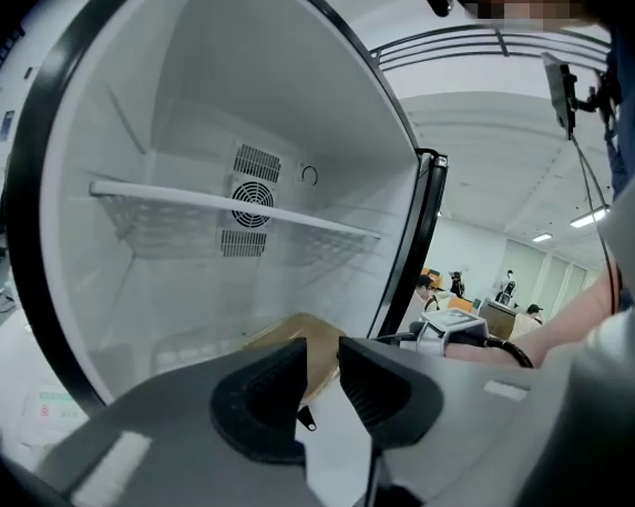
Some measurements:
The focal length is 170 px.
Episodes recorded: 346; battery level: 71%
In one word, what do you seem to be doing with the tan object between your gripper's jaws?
Grasping
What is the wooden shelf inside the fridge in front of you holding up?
The shelf inside the fridge is white and doesn't look wooden, and nothing seems to be on it.
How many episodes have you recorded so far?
I have recorded 346 episodes so far.
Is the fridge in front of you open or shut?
Open
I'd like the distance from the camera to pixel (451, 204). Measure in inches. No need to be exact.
Approx. 152 inches
